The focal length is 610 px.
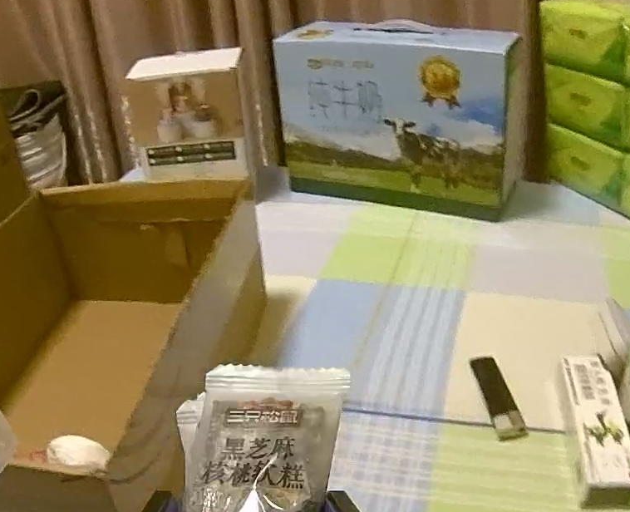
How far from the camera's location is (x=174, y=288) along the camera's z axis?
0.597 metres

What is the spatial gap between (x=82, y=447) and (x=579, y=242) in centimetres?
56.0

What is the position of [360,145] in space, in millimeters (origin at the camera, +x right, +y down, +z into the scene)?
(55, -134, 741)

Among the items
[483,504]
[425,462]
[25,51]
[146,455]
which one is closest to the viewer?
[146,455]

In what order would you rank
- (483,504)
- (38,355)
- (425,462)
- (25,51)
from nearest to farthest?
(483,504), (425,462), (38,355), (25,51)

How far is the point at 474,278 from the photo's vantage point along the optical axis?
2.013 feet

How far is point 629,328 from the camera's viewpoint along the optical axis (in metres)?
0.450

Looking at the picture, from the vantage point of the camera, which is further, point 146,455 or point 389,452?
point 389,452

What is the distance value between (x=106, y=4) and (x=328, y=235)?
4.221 feet

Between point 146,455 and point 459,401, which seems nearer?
point 146,455

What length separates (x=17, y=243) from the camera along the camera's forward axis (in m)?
0.524

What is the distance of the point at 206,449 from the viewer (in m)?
0.136

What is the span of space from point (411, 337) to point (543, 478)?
0.600 feet

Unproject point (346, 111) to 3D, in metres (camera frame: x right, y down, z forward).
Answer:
(0.040, -0.172, 0.729)

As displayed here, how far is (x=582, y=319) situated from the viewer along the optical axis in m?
0.542

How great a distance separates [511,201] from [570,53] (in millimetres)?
207

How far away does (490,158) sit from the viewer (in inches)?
26.66

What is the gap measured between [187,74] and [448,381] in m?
0.458

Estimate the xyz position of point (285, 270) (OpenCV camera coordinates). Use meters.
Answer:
(-0.030, 0.015, 0.646)

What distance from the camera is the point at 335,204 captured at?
78.0 cm

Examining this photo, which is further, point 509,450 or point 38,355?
point 38,355

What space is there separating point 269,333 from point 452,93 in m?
0.334

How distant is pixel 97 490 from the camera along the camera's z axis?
25.1 centimetres
